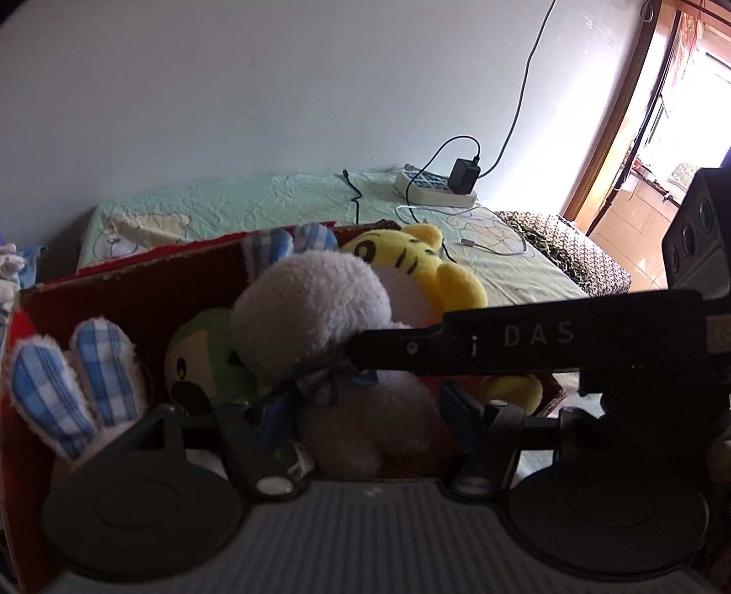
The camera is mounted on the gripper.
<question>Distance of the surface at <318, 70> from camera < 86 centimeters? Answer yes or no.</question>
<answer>Yes.</answer>
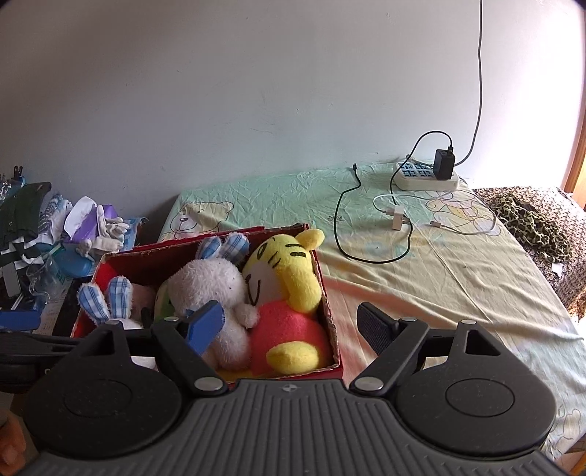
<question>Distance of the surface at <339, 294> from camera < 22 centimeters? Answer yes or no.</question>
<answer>No.</answer>
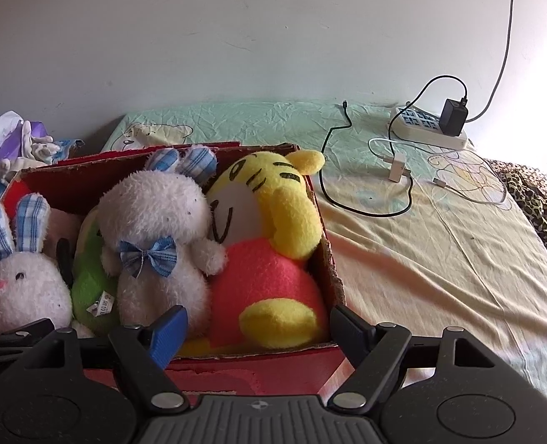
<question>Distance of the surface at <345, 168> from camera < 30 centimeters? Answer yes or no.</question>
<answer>No.</answer>
